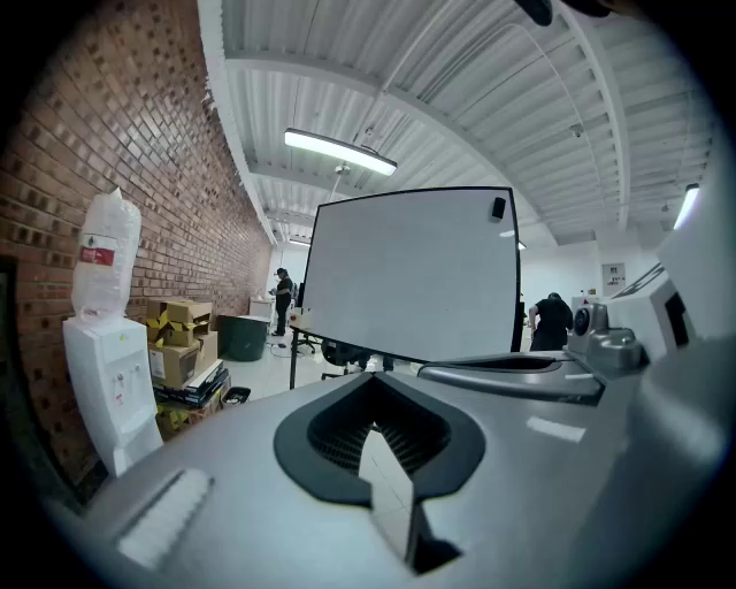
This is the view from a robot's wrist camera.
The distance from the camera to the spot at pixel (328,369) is 2.5 m.
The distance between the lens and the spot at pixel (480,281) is 0.7 m.
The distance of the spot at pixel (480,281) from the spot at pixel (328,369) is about 2.4 m.
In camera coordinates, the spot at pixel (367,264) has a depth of 0.9 m.
